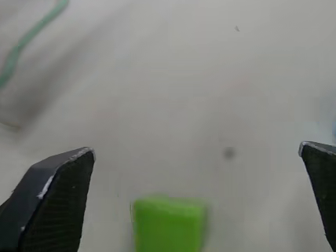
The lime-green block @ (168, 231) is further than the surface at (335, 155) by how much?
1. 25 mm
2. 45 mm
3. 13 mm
2. 45 mm
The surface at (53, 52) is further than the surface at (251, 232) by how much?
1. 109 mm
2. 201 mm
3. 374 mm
1. 109 mm
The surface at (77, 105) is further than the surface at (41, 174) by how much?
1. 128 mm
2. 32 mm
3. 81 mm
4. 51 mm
1. 128 mm
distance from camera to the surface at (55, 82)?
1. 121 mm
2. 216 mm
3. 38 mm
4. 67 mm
2. 216 mm
